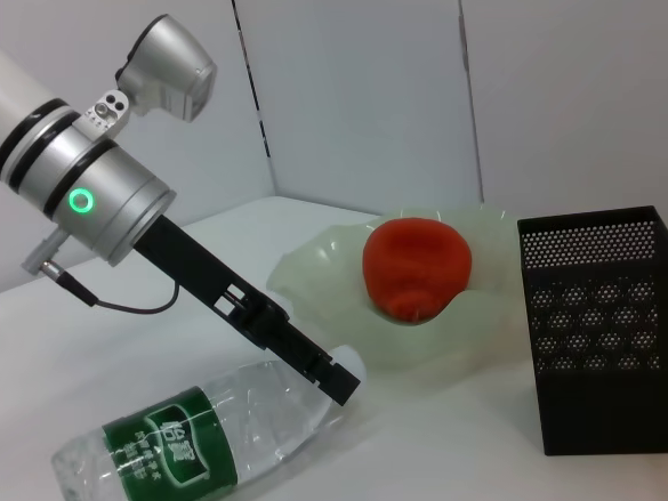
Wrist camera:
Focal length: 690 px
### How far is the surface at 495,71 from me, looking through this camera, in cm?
Approximately 60.0 cm

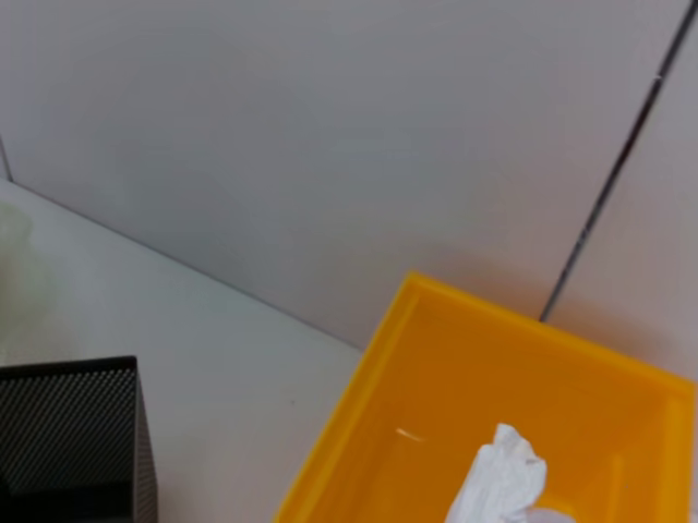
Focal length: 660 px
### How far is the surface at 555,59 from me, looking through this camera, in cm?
Approximately 26.9 cm

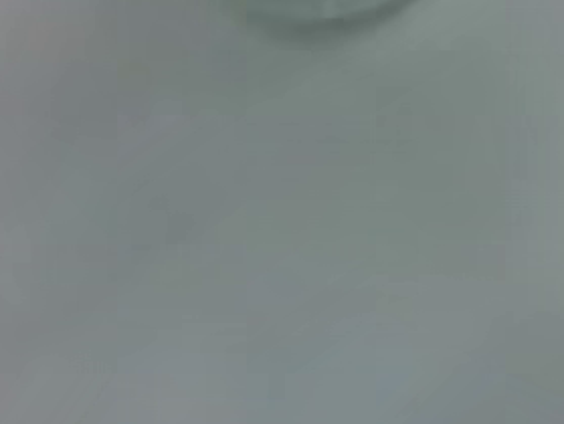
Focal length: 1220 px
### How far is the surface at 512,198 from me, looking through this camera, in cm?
Approximately 23.3 cm

